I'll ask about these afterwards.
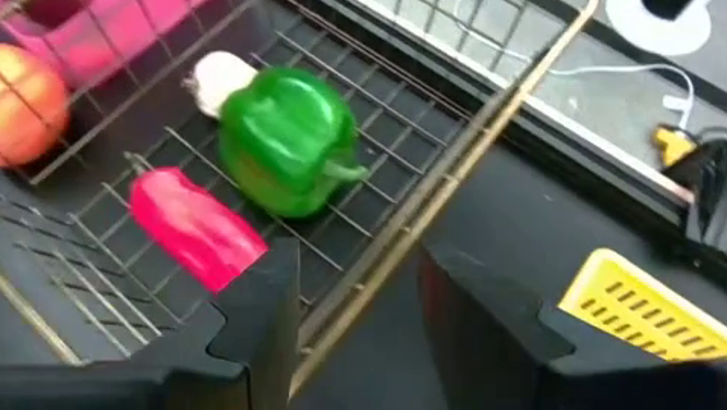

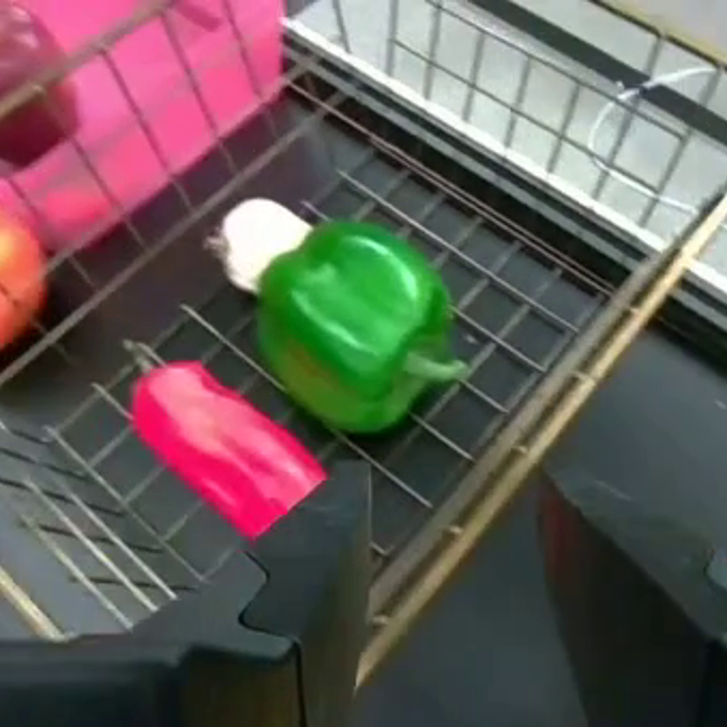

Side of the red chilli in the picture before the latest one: left.
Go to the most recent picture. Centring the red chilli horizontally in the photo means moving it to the right.
